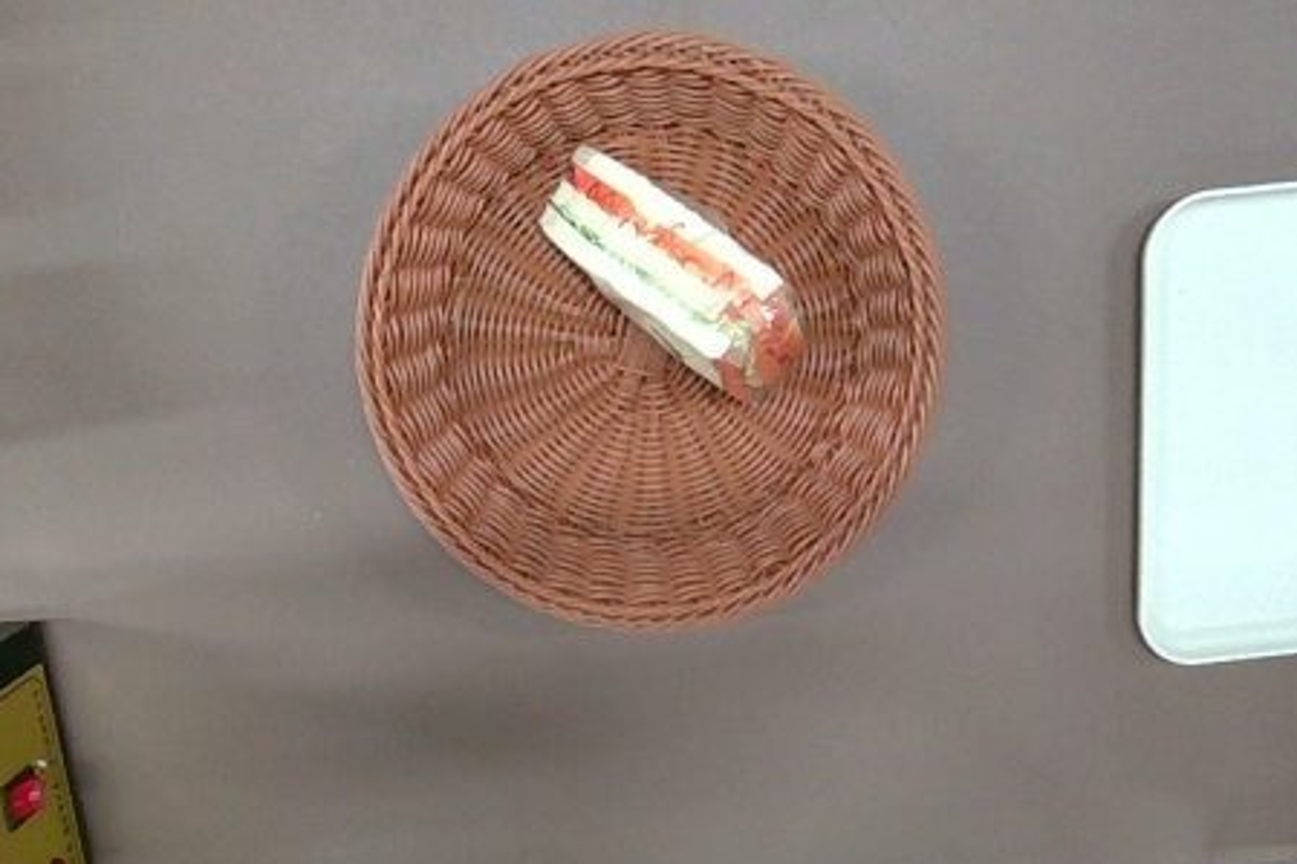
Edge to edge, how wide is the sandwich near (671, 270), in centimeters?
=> 5.3
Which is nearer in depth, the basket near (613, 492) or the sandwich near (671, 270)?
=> sandwich
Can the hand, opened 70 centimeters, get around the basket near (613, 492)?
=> yes
